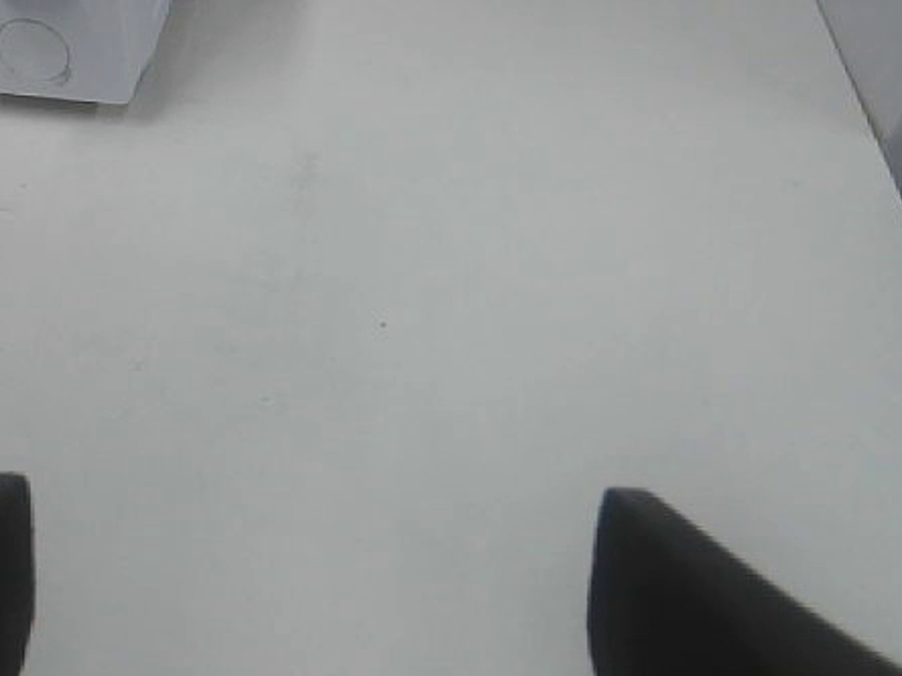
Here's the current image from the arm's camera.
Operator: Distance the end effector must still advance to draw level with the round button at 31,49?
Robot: About 39.8 centimeters.
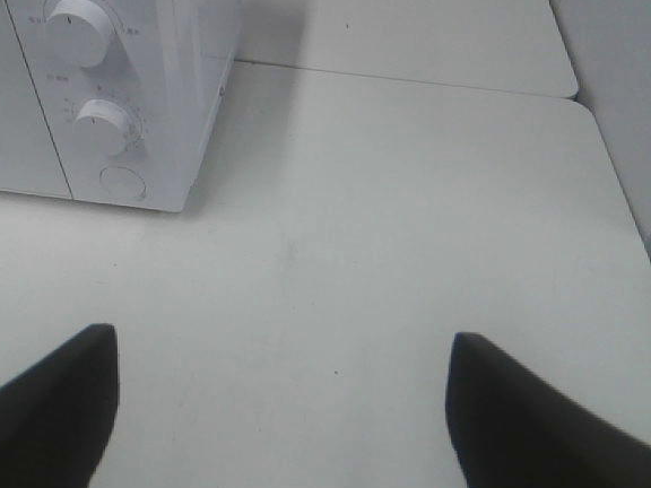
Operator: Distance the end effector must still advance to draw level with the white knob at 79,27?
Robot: About 24.1 centimeters.
